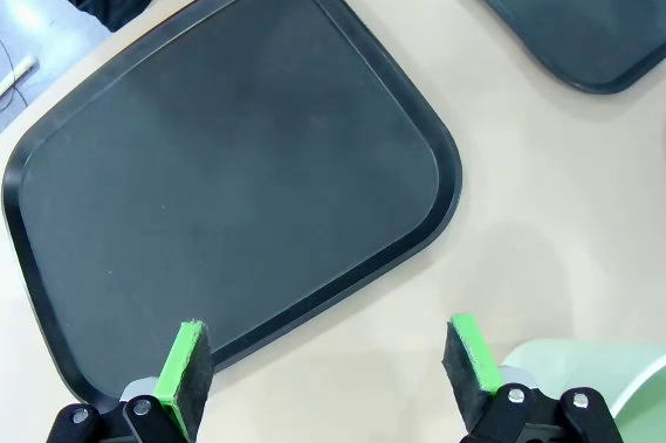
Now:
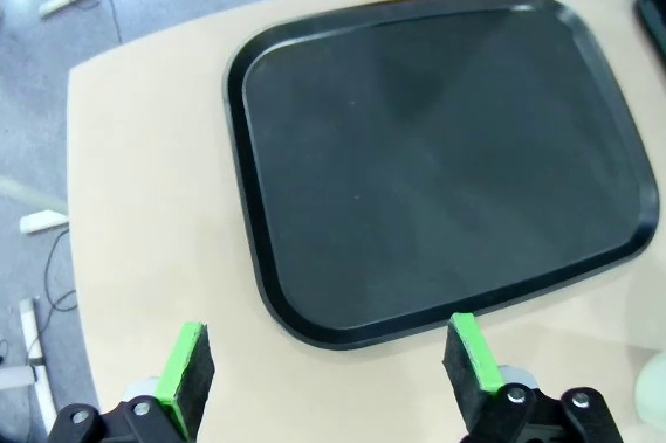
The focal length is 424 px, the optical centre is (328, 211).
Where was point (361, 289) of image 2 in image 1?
[134, 357]
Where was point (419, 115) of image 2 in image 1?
[146, 169]
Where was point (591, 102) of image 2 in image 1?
[342, 67]
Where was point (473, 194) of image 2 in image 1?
[208, 234]
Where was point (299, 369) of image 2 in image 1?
hidden
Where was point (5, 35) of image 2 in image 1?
out of view
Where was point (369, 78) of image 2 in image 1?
[101, 150]
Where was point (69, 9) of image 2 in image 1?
out of view
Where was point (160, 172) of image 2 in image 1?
out of view
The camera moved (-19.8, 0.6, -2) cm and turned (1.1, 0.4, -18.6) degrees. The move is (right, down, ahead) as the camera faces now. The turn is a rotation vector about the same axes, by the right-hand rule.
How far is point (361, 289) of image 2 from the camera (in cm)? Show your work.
Match in image 1: (134, 357)
Lens distortion: too large to triangulate
Depth ≈ 29.8 cm
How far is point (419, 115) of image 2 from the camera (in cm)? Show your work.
Match in image 1: (146, 169)
Lens distortion: too large to triangulate
Depth ≈ 32.6 cm
